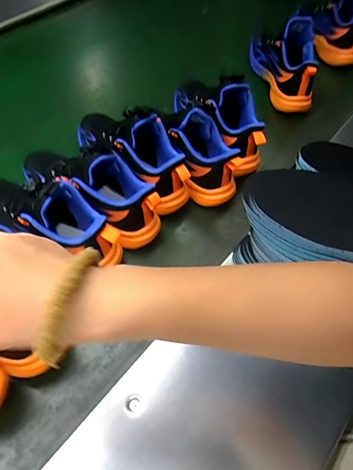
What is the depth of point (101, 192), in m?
0.506
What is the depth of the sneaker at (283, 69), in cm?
77.8
